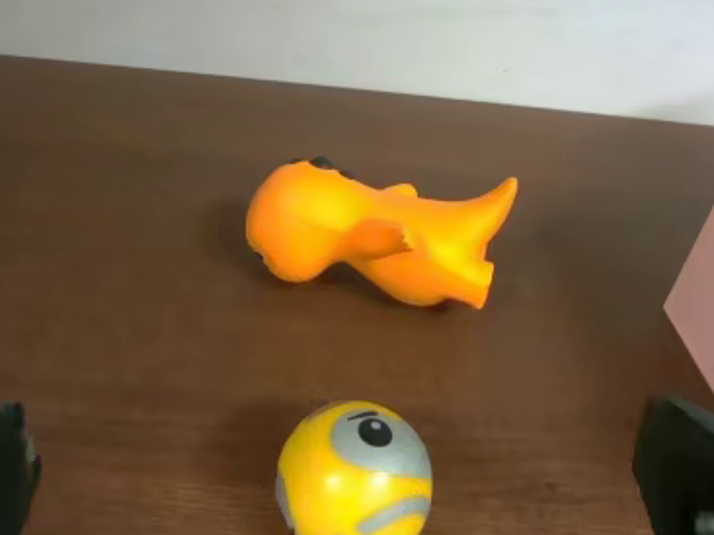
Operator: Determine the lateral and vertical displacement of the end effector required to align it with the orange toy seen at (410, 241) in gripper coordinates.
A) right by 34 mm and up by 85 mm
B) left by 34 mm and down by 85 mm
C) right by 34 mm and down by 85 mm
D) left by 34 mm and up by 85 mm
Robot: C
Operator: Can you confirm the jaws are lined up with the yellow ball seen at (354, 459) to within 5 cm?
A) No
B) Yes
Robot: A
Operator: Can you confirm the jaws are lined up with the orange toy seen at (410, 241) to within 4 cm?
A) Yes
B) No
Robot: B
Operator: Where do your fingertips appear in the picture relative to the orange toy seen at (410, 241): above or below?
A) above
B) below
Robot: B
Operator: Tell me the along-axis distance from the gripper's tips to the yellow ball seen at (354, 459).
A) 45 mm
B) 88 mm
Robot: B
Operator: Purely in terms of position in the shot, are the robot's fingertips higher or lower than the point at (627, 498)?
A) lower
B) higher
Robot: B
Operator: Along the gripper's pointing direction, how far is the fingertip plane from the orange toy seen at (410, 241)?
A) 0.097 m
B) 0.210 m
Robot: B
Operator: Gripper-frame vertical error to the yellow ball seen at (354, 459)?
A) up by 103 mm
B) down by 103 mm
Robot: B
